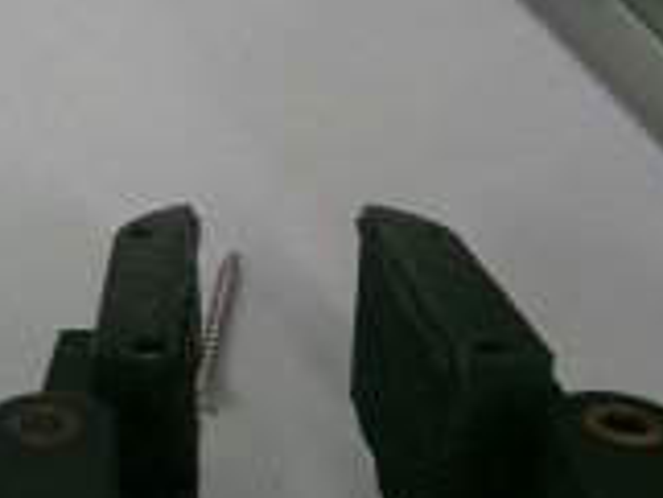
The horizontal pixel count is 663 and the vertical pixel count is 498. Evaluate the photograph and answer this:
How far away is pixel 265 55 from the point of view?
14.2 cm

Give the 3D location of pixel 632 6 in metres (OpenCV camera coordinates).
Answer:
(0.046, -0.038, 0.146)

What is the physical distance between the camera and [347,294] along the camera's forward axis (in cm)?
13.8

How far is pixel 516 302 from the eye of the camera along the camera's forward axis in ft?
0.462

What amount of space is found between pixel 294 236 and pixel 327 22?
0.115ft

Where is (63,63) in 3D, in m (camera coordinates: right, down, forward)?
(-0.043, -0.030, 0.139)

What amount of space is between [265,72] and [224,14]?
0.46 inches

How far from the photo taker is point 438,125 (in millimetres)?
143

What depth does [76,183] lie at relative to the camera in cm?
13.7

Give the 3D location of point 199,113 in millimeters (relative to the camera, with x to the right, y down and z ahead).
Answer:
(-21, -22, 140)

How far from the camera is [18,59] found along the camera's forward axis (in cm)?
13.8

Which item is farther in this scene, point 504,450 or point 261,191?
point 261,191

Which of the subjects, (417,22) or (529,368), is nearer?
(529,368)

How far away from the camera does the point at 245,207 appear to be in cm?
13.9

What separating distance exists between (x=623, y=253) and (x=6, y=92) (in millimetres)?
99

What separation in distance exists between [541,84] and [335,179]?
3.6cm

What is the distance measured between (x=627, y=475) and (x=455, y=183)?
79mm

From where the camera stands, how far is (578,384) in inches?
5.51

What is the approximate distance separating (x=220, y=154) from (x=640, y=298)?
0.067m

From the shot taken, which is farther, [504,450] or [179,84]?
[179,84]

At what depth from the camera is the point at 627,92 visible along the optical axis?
14.7 centimetres
